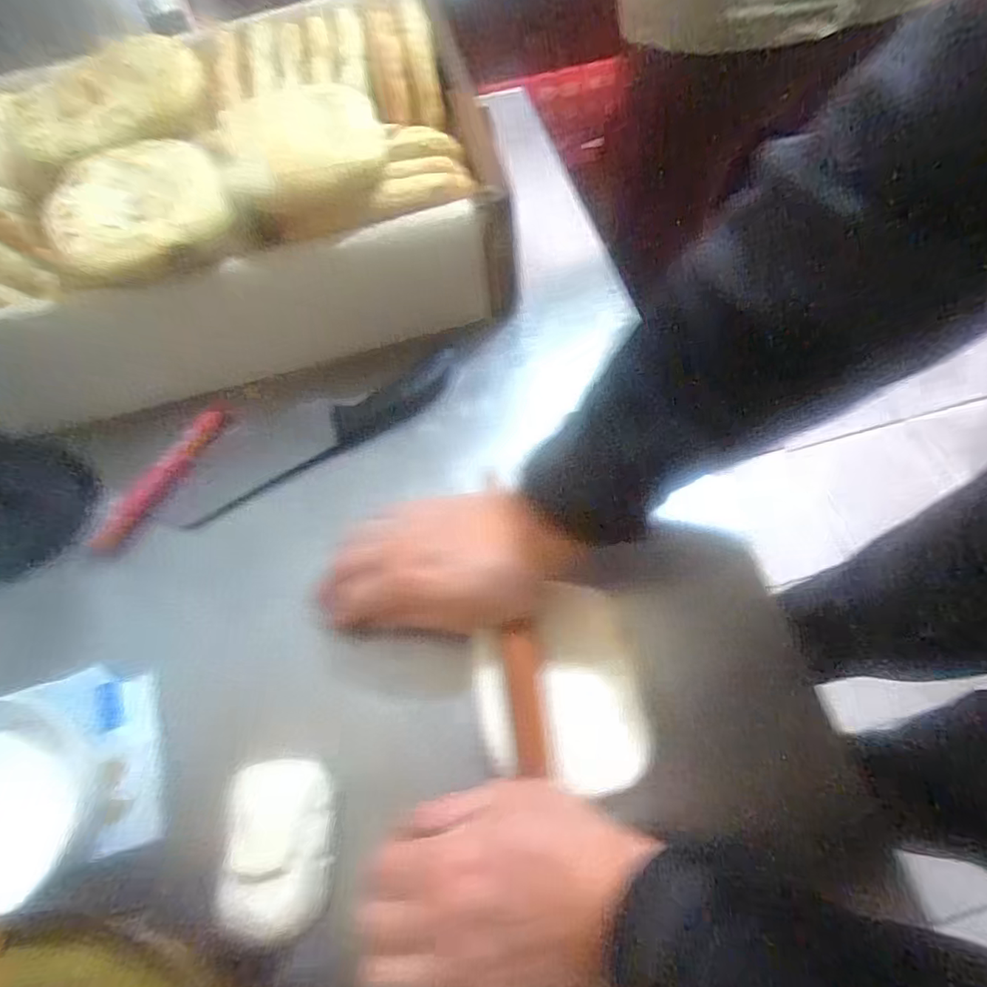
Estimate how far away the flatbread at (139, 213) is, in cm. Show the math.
Endpoints: (41, 217), (238, 217)
Physical span ≈ 13.3 cm
Apparent span = 238 − 41 = 197 px
Focal length ≈ 550 px
Distance = focal length × physical span / apparent span = 550 × 13.3 / 197 = 37.1 cm
